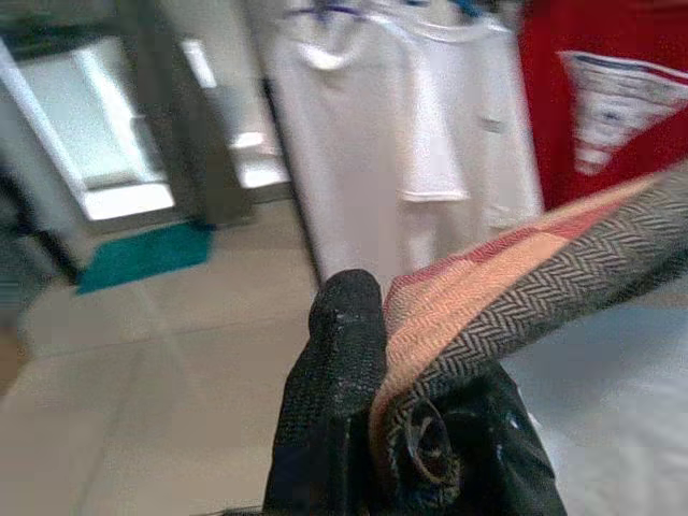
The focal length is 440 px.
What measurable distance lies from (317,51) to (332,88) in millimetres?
61

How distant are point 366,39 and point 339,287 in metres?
0.644

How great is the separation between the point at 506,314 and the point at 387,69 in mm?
650

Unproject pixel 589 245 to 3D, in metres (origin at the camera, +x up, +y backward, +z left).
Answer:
(0.002, -0.065, -0.035)

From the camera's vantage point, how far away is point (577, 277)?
0.062 metres

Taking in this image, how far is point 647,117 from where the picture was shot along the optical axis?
0.786m

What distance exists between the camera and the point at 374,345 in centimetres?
6.6

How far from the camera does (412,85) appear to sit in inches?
25.05

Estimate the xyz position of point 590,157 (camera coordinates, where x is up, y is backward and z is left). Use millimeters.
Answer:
(191, -849, -463)

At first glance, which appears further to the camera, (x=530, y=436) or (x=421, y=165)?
(x=421, y=165)

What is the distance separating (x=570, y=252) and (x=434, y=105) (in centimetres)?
63.1

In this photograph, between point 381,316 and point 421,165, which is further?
point 421,165

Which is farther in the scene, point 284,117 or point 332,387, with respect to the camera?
point 284,117

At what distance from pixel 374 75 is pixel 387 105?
0.048m

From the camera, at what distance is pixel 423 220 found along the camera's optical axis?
2.533 feet

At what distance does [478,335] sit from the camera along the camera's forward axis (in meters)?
0.062

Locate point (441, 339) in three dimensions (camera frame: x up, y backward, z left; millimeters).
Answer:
(-12, -63, -13)

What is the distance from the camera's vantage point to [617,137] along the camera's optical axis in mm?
817

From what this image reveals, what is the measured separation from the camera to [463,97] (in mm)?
683

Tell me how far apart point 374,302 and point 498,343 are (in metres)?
0.021

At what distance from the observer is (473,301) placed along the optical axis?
0.215 feet
